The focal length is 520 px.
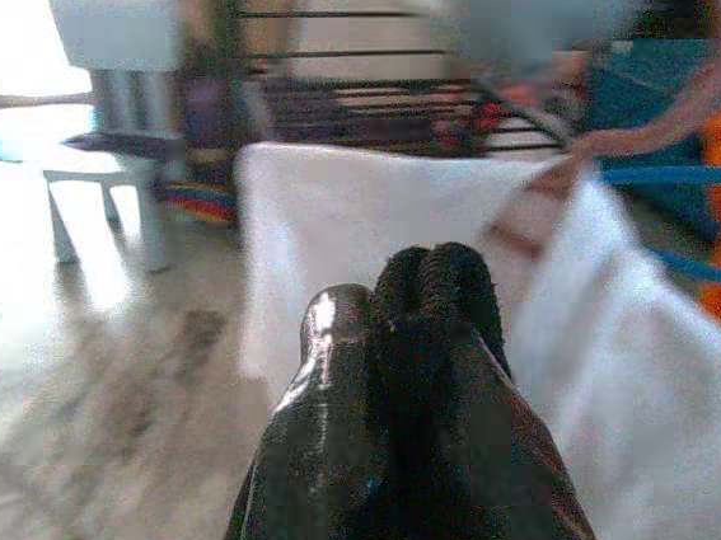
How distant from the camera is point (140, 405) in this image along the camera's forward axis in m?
0.947

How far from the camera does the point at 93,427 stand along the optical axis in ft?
2.972

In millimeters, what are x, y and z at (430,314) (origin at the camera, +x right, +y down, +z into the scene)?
(9, 6, 66)

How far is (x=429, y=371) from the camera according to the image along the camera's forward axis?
6.4 centimetres

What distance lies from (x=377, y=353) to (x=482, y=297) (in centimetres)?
2.3

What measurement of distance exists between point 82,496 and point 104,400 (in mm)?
179

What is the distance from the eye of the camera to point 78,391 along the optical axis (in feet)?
3.142

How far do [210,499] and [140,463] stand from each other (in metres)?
0.142

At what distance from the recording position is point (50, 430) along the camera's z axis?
89.4cm

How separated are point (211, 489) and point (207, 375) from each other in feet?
0.778

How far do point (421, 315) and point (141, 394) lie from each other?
102.1 cm

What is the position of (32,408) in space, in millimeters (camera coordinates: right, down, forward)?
(-597, 252, 922)

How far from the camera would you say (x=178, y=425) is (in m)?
0.923

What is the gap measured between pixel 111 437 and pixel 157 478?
0.397 feet

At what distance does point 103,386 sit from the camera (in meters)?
0.973

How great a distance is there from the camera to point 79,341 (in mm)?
1058

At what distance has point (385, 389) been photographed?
65mm

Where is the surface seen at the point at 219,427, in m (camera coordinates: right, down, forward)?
(-0.254, 0.285, 0.923)
